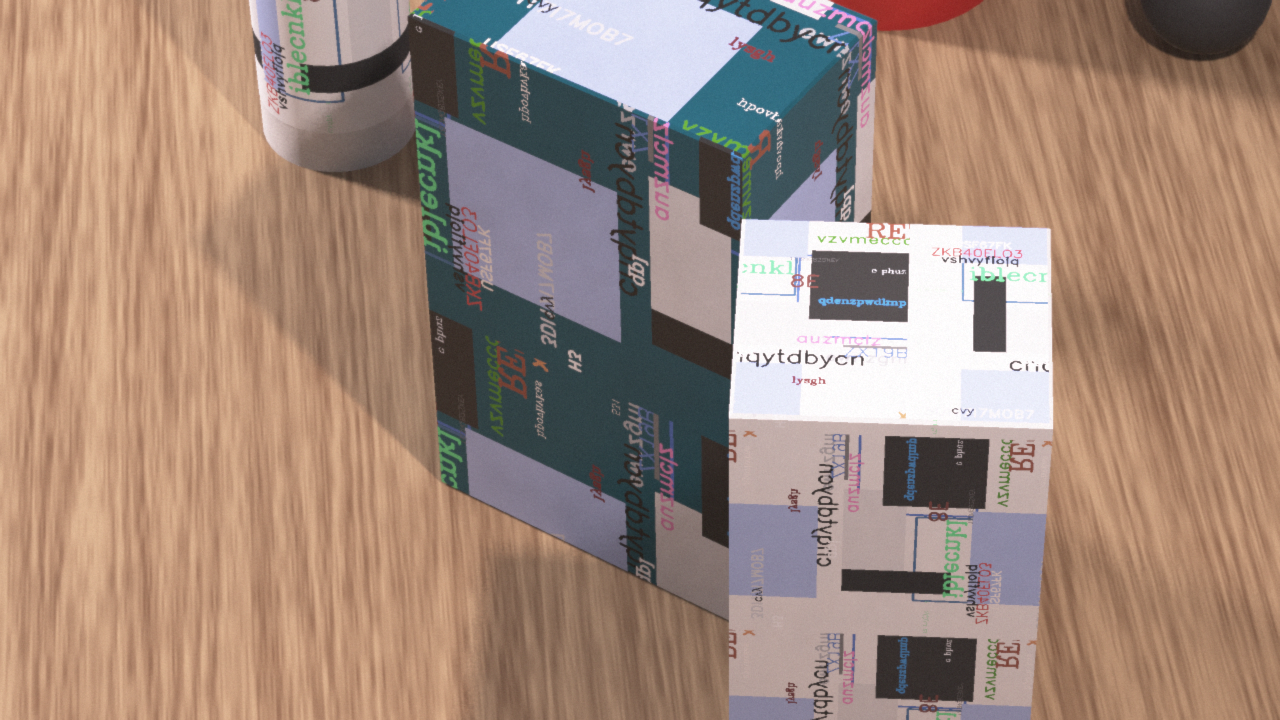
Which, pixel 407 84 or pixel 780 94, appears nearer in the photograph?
pixel 780 94

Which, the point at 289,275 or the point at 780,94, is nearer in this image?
the point at 780,94

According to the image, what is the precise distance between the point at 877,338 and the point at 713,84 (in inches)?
4.93

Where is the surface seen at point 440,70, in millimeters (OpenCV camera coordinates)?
(-48, -70, 978)

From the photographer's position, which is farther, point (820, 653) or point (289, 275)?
point (289, 275)

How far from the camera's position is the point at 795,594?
0.869 m

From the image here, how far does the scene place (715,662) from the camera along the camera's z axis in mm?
1039

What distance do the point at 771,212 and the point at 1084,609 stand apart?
0.523ft

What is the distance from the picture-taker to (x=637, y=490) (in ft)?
3.402

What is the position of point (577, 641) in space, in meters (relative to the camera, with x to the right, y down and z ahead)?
(-0.016, 0.073, 1.045)

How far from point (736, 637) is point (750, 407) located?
0.069m

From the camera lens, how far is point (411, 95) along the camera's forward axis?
3.872 feet

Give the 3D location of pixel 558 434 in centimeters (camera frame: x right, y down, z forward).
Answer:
(-2.1, 1.9, 104.2)

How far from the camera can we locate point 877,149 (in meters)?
1.181

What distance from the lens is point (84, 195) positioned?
117.2 cm

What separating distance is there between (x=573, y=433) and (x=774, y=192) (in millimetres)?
112

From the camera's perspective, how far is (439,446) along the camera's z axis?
1.077 meters

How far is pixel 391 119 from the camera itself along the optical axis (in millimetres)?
1173

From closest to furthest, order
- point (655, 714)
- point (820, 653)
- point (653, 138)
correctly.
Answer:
point (820, 653), point (653, 138), point (655, 714)

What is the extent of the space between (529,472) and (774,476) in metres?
0.224

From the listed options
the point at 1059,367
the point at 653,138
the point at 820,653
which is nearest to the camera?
the point at 820,653

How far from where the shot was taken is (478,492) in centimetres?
107.9

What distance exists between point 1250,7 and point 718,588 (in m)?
0.269
